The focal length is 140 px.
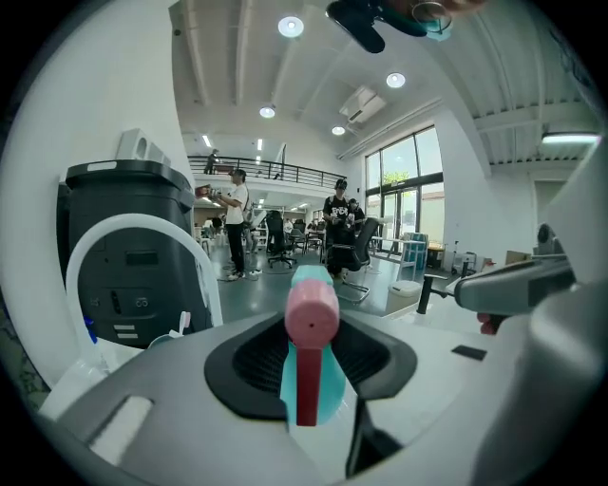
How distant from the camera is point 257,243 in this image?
4.18 meters

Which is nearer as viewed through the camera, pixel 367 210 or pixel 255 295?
pixel 255 295

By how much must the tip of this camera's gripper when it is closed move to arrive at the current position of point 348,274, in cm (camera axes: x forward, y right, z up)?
(243.2, 77.5, -56.1)

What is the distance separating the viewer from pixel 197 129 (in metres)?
3.71

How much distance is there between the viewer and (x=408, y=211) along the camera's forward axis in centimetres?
426.1

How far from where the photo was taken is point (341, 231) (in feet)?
5.92

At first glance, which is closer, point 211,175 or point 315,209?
point 211,175

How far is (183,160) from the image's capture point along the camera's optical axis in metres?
2.23

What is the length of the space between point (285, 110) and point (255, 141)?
68.51 inches

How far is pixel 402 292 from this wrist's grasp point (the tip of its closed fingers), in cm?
113.8

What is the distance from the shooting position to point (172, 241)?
425 mm

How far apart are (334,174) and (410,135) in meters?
3.53

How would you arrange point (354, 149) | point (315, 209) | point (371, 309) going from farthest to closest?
point (315, 209), point (354, 149), point (371, 309)

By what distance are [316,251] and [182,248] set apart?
4554 millimetres

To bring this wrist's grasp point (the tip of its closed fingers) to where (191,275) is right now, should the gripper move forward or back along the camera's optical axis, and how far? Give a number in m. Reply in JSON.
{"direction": "forward", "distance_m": 0.473}

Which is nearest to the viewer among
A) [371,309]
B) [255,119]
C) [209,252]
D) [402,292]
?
[402,292]

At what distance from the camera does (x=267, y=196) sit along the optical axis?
18.751 feet

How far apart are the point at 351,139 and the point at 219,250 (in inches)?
262.57

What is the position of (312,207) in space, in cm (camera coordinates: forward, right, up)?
(677.9, 31.4, 164.7)

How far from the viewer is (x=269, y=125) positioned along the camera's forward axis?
181.50 inches

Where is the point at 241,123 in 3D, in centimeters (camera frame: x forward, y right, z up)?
(422.5, -239.2, 443.0)

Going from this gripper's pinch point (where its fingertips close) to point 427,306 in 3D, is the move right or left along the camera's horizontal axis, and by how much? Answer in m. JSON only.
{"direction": "right", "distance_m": 0.607}

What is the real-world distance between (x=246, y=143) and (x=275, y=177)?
5.984 ft

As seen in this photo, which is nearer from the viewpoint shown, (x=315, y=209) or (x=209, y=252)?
(x=209, y=252)

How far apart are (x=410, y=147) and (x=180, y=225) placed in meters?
6.17

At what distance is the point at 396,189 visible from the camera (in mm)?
4480

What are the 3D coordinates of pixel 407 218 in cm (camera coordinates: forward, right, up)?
(429.9, 348.2, 78.2)
